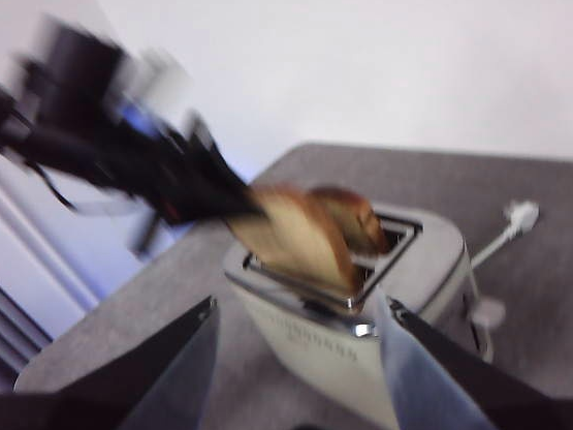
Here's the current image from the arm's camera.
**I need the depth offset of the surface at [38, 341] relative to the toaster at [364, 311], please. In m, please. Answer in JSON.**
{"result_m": 1.035}

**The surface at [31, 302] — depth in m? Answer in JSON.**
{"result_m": 1.378}

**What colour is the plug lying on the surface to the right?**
The plug is white.

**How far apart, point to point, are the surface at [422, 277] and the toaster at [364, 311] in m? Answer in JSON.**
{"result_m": 0.056}

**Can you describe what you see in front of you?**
A toaster with slices of bread in its slots sits on a grey surface, with a white wall behind it. A blurry black robotic arm reaches in from the left and seems to be at one of the slices. The fingers of my own gripper show at the bottom of the view, and a white plug lies on the right.

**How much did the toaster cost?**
I can't tell what the toaster cost from this photo.

